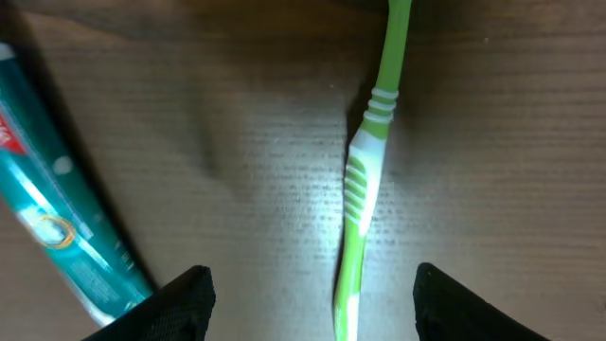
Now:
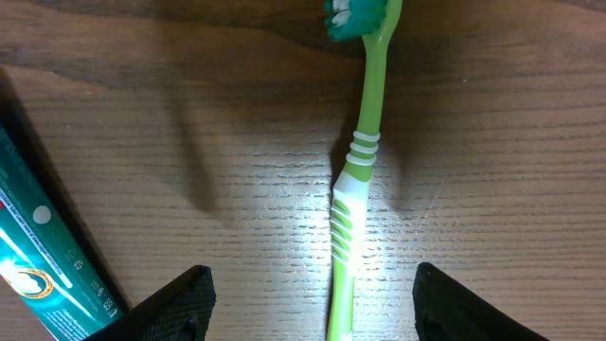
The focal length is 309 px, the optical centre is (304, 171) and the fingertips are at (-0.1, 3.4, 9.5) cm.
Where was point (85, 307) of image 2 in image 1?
[103, 259]
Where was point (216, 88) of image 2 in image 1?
[234, 42]
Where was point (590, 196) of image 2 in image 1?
[603, 164]
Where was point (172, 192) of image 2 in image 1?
[187, 150]
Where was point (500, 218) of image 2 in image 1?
[512, 184]
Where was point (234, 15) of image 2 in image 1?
out of view
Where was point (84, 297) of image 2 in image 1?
[102, 250]
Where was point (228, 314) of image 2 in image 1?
[240, 275]
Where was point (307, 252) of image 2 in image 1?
[319, 212]
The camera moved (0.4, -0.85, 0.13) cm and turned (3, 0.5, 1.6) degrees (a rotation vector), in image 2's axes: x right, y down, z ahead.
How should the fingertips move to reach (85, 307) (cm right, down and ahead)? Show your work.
In image 1: (103, 259)
Lens distortion: small
Corrected for the turn = (103, 259) rotated by (-3, -0.5, -1.6) degrees = (98, 283)
Disparity in y = 283 - 307 = -24 px
Pixels from centre = 283 - 171 = 112 px
Depth = (focal length * move down - pixels from centre * move ahead) / disparity = (309 * (-0.85) - 112 * 0.13) / (-24) = (-262.65 - 14.56) / (-24) = -277.21 / (-24) = 11.6 cm
Right of the camera ~ -8.4 cm
Down from the camera ~ 5.2 cm
From the fingertips = (right, down, depth) - fingertips = (-8.4, 5.2, 11.6) - (-0.1, 3.4, 9.5) = (-8.3, 1.8, 2.1) cm
Between the fingers? no
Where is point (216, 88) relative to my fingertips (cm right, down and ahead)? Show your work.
In image 1: (234, 42)
Lens distortion: small
Corrected for the turn = (234, 42) rotated by (-3, -0.5, -1.6) degrees = (229, 62)
Disparity in y = 62 - 88 = -26 px
Pixels from centre = 62 - 171 = -109 px
Depth = (focal length * move down - pixels from centre * move ahead) / disparity = (309 * (-0.85) - (-109) * 0.13) / (-26) = (-262.65 - (-14.17)) / (-26) = -248.48 / (-26) = 9.6 cm
Right of the camera = (x - centre x) * depth / focal length = (216 - 304) * 9.6 / 309 = -2.7 cm
Down from the camera = (y - centre y) * depth / focal length = (88 - 171) * 9.6 / 309 = -2.6 cm
From the fingertips = (right, down, depth) - fingertips = (-2.7, -2.6, 9.6) - (-0.1, 3.4, 9.5) = (-2.6, -6.0, 0.1) cm
Between the fingers? no
